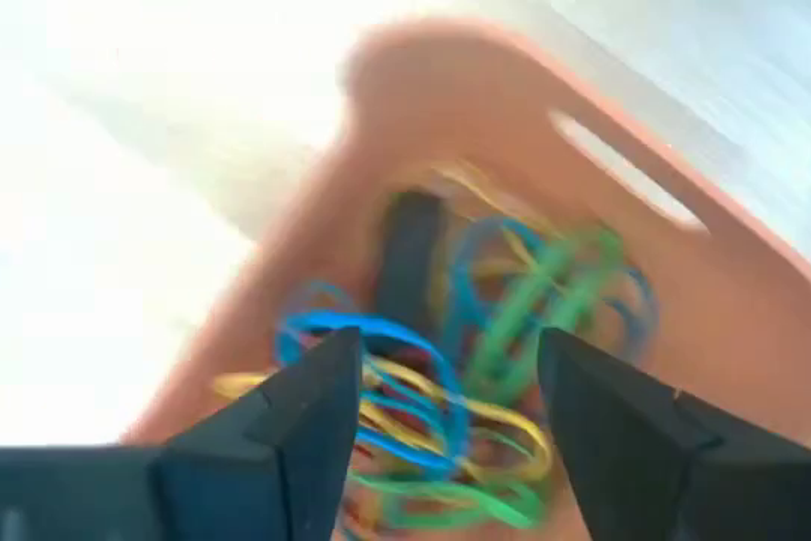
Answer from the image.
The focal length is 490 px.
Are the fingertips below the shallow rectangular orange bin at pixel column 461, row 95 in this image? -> yes
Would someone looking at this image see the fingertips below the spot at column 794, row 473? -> no
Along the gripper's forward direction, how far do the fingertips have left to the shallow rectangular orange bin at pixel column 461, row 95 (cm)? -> 5.6
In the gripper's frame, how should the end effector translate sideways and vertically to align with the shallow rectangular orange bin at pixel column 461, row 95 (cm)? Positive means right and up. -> [0.5, 5.3]
